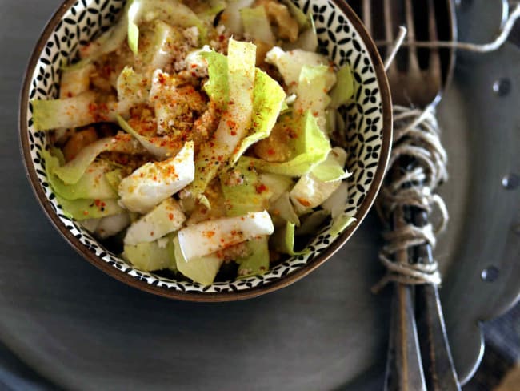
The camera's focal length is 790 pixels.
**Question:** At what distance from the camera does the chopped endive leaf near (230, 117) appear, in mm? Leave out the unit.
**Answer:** 253

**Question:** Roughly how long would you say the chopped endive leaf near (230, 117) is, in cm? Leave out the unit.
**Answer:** 5.1

